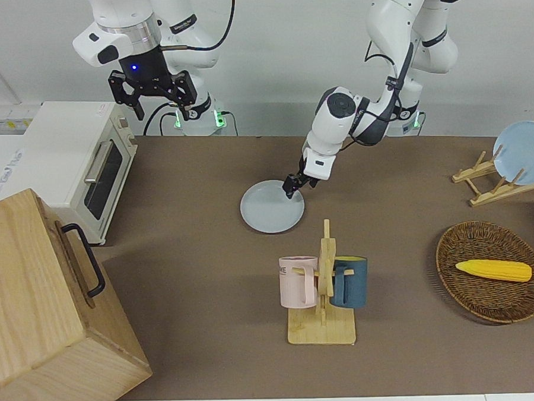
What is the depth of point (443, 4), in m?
0.988
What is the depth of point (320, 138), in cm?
86.5
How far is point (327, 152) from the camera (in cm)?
89.8
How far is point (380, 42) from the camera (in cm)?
84.9
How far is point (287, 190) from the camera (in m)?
1.010
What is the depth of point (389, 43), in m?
0.838
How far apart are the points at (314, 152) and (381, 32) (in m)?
0.314
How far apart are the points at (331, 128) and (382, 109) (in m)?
0.155
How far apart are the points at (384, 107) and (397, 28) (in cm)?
17.5
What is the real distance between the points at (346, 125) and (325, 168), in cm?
12.5
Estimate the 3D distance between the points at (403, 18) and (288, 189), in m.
0.498
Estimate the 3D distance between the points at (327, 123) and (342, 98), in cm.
6.7
